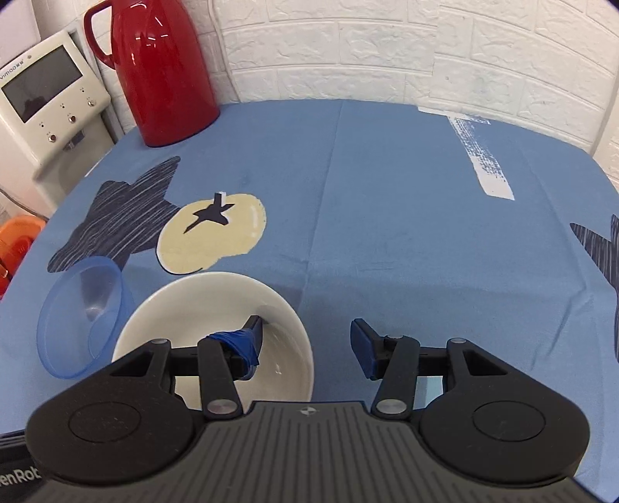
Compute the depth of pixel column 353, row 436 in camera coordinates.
Approximately 0.047 meters.
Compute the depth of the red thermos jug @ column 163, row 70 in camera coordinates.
Approximately 0.301 meters.
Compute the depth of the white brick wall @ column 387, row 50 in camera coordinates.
Approximately 0.328 meters.
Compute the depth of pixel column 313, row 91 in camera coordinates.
Approximately 0.406 meters.
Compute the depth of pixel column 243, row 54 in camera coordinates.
Approximately 0.369 meters.
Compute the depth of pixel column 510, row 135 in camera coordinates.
Approximately 0.327 meters.
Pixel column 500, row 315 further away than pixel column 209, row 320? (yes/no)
Yes.
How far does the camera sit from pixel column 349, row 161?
Approximately 0.295 meters.
